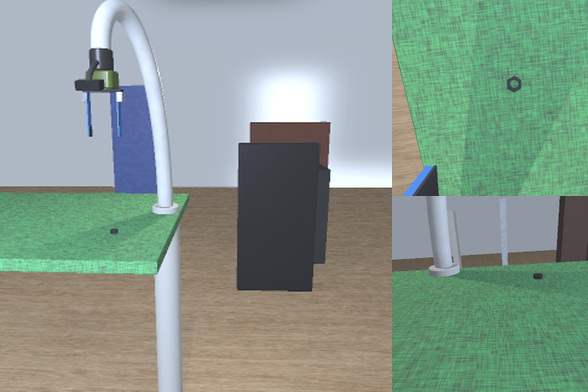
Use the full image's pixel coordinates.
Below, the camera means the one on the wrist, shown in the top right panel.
Query: How far are the nut near (509, 85) and pixel (411, 1) from each other?
Result: The distance is about 166 mm.
Query: what depth is the nut near (509, 85) at
Result: About 364 mm.
Query: What's the range from the camera to pixel (462, 80)?
Result: The depth is 382 mm.
Query: what depth is pixel (517, 3) at
Result: The depth is 351 mm.
